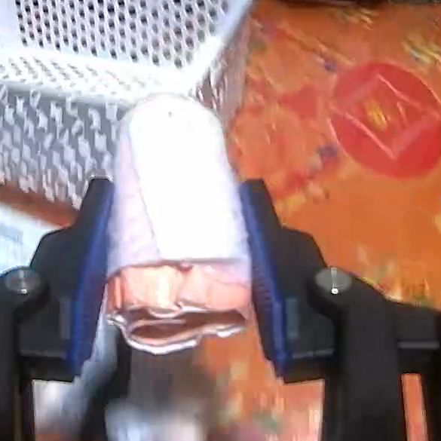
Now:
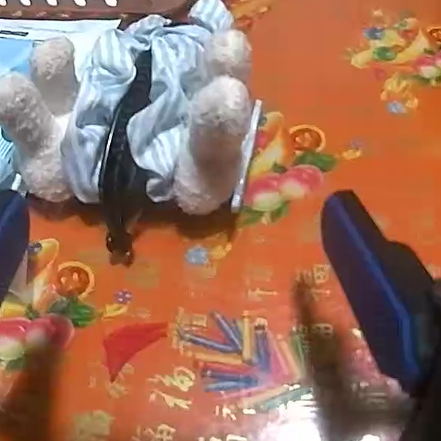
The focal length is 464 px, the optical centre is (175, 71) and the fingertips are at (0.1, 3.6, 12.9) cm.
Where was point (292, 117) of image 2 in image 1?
[255, 376]
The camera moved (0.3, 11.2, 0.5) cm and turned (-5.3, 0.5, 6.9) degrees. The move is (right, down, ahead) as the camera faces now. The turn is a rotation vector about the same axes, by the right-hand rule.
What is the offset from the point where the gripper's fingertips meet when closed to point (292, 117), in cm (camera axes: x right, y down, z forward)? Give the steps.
Same point in image 1: (255, 376)
Lens distortion: too large to triangulate
Depth by eye: about 20.9 cm
Right of the camera = (x - centre x) * depth / focal length = (292 - 175) * 20.9 / 464 = 5.3 cm
Down from the camera = (y - centre y) * depth / focal length = (117 - 71) * 20.9 / 464 = 2.1 cm
Offset = (right, down, depth) - fingertips = (5.3, 2.1, 20.9) - (0.1, 3.6, 12.9) = (5.2, -1.5, 8.0) cm
Would closing now pinch that exact spot? no
